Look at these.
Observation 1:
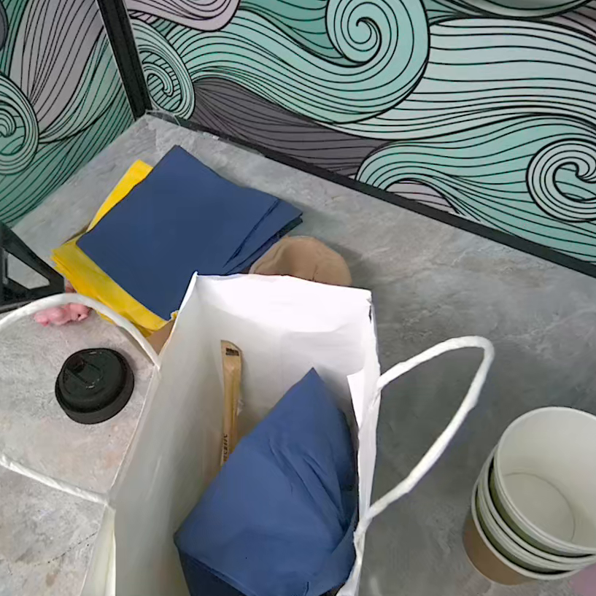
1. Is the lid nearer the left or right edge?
Left.
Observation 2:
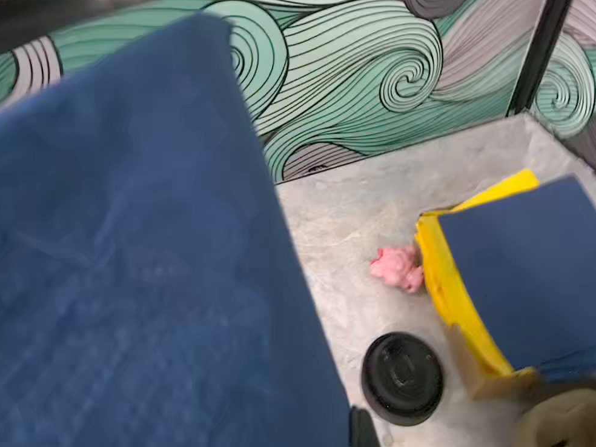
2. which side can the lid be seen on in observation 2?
Right.
